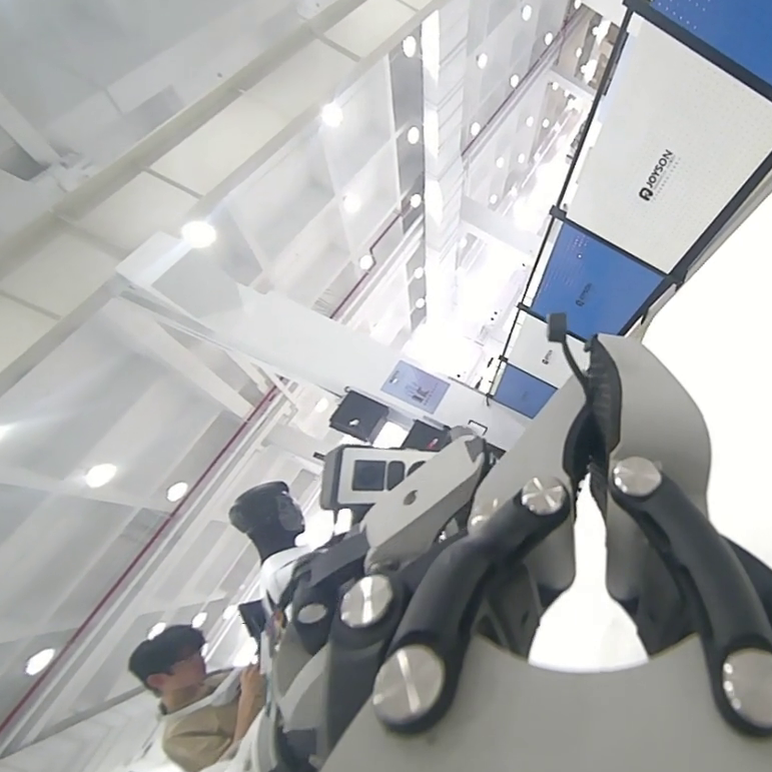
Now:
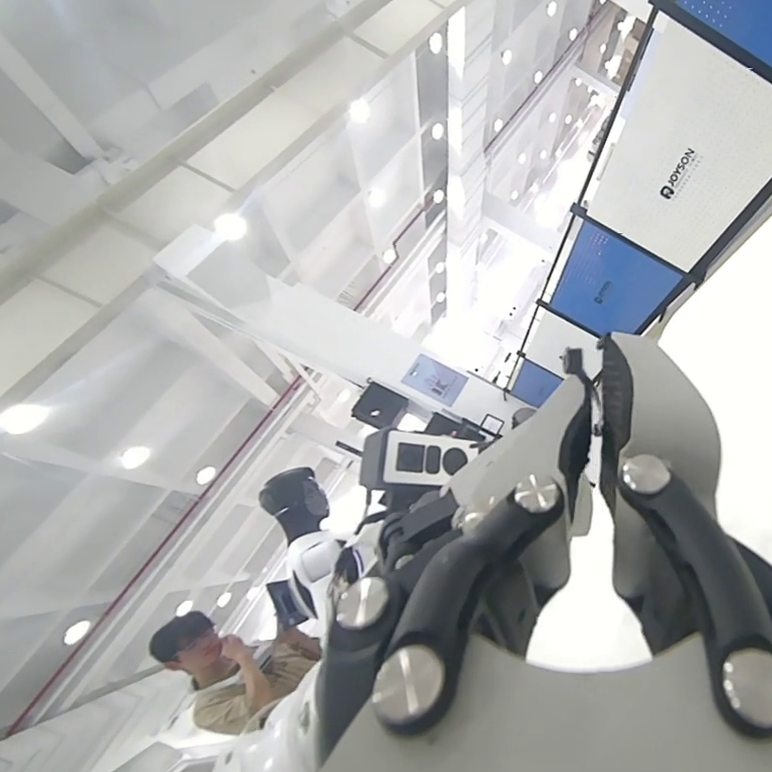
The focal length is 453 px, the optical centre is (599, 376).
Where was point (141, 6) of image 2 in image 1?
[100, 7]
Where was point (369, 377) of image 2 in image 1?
[348, 386]
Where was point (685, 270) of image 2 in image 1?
[665, 271]
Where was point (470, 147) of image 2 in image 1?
[446, 151]
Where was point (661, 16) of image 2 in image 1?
[635, 18]
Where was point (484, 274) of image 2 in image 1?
[463, 279]
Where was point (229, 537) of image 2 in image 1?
[203, 554]
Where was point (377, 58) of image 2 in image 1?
[350, 61]
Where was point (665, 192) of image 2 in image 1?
[644, 194]
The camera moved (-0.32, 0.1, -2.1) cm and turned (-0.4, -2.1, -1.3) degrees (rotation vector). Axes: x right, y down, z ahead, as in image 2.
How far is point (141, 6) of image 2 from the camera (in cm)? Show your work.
In image 1: (100, 7)
Lens distortion: too large to triangulate
Depth ≈ 468.7 cm
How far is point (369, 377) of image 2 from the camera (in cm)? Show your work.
In image 1: (348, 386)
Lens distortion: small
Corrected for the turn = (348, 386) rotated by (0.4, 2.1, 1.3) degrees = (369, 377)
Shift in x = 369 − 369 = 0 px, too small to triangulate
Depth ≈ 557.4 cm
